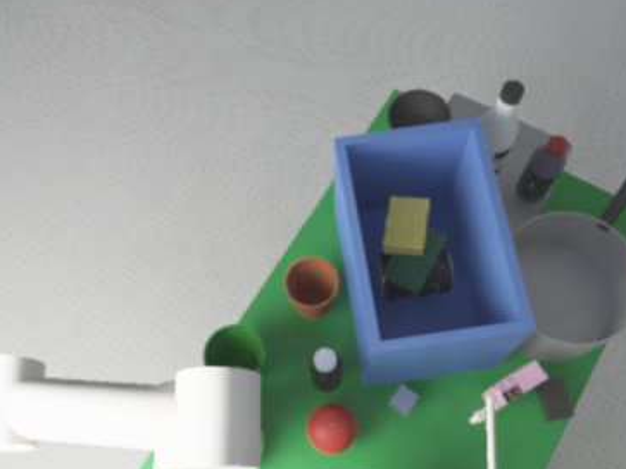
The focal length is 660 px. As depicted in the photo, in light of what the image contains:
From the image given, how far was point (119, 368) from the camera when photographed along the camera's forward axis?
1.686 meters

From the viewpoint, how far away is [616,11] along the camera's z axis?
207.5 cm

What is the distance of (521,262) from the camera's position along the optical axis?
104.7 cm

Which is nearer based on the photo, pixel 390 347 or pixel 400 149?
pixel 390 347

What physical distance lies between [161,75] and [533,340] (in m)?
1.504

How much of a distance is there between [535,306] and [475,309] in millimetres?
97

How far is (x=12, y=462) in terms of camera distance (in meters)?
1.601

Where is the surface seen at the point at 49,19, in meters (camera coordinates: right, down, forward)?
(-0.833, -0.674, 2.144)

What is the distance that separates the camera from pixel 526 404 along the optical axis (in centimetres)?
96.3

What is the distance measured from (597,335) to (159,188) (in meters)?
1.279

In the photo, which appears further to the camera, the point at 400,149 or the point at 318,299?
the point at 318,299

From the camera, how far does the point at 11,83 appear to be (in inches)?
80.83

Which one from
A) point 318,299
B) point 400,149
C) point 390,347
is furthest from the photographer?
point 318,299

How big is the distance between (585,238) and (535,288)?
0.105 metres

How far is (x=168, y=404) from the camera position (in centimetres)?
72.8

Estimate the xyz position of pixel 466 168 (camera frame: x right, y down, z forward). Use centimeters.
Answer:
(22.1, -9.4, 95.5)

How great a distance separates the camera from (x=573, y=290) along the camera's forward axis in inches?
40.38

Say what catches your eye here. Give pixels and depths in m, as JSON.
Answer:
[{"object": "cup", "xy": [235, 349], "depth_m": 1.007}, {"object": "block", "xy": [554, 400], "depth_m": 0.939}]
